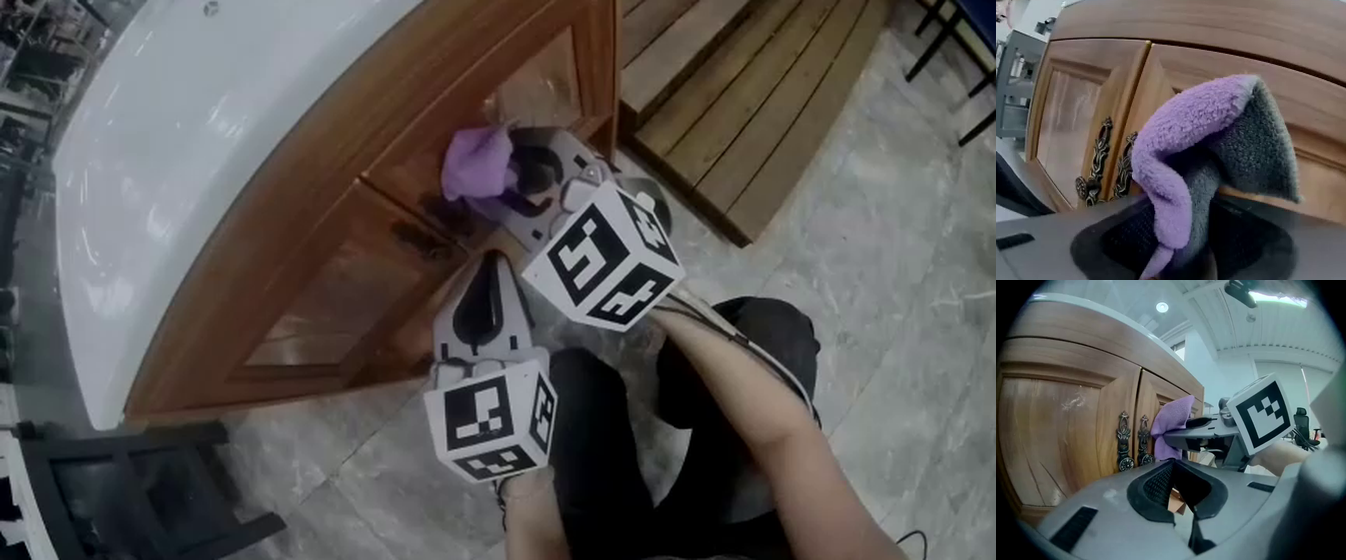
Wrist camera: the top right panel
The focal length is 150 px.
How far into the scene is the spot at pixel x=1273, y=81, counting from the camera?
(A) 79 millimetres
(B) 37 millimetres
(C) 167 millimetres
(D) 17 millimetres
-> (A)
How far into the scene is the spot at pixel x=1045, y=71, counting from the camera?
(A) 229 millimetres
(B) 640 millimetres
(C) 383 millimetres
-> (A)
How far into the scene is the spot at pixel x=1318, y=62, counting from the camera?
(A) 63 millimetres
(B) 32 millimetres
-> (A)
